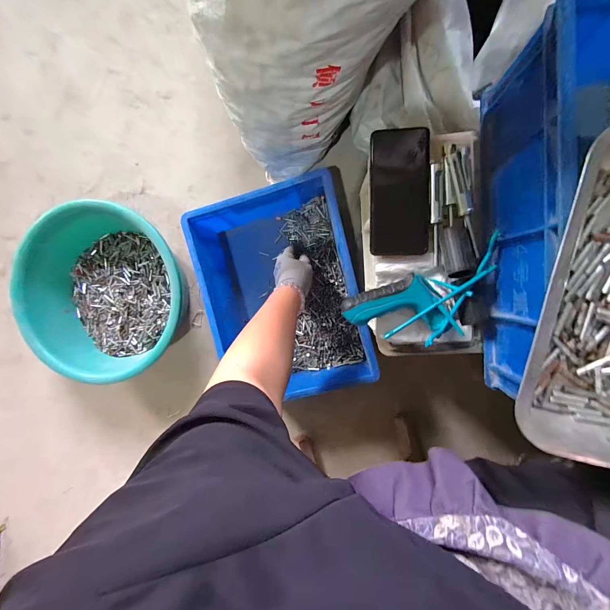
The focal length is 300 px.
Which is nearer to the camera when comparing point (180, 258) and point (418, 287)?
point (418, 287)

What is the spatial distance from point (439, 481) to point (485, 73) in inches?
22.79

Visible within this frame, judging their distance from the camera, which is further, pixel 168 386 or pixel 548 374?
pixel 168 386

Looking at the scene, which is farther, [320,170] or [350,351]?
[350,351]

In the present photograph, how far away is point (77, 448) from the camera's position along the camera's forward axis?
83.1cm

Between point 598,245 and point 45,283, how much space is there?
0.911 m

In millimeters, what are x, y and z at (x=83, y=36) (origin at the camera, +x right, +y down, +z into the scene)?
(-543, -658, 723)

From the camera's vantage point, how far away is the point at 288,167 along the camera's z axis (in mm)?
643

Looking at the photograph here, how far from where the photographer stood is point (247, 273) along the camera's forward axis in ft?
2.359

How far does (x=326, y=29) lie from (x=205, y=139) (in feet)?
1.782

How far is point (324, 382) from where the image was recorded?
0.592 metres

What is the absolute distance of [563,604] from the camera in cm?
23.0

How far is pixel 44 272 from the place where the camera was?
0.643 m

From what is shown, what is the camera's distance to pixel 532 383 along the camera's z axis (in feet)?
0.776

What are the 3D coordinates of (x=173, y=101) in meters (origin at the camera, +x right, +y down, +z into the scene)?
(-0.322, -0.498, 0.722)

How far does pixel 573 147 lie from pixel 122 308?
808 mm

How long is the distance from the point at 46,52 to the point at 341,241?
35.05 inches

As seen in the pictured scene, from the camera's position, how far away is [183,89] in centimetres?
71.7

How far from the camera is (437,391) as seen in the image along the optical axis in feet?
2.296

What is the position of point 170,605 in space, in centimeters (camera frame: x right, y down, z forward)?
(-4.8, 10.7, 10.5)

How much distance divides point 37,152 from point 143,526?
1054 mm

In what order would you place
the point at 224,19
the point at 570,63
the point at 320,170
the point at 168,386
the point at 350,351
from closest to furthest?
1. the point at 570,63
2. the point at 224,19
3. the point at 320,170
4. the point at 350,351
5. the point at 168,386

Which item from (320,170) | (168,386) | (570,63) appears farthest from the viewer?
(168,386)
